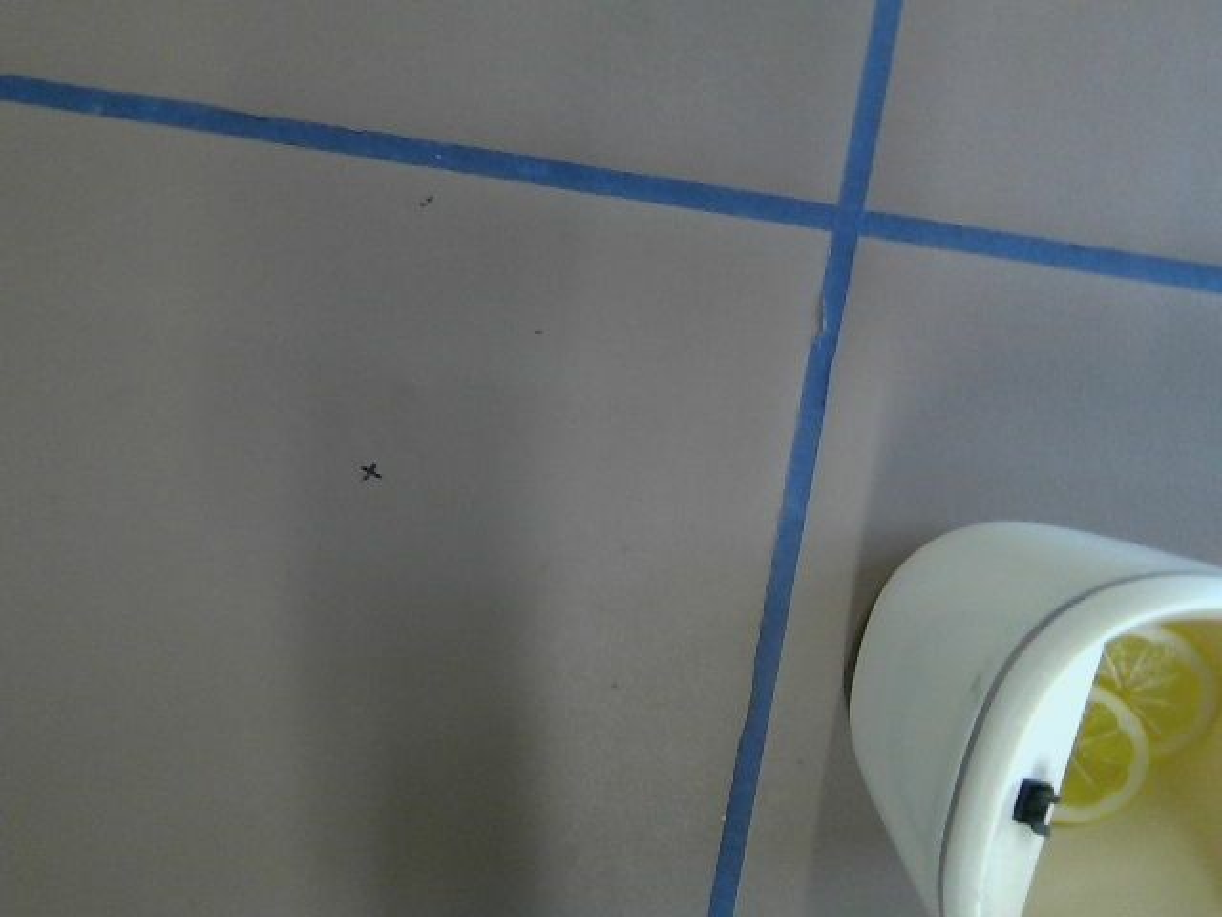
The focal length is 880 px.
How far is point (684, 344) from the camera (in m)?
0.342
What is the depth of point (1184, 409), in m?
0.345
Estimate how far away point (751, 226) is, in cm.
33.8
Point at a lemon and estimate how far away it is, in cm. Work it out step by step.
Position in the image: (1110, 763)
Opposite edges: (1091, 821), (1127, 706)
Size in the image = sqrt((1127 - 1091)**2 + (821 - 706)**2) = 121 px
True size ~ 4.9 cm
Depth = focal length * true size / size in the image = 880 * 4.9 / 121 = 35.6 cm
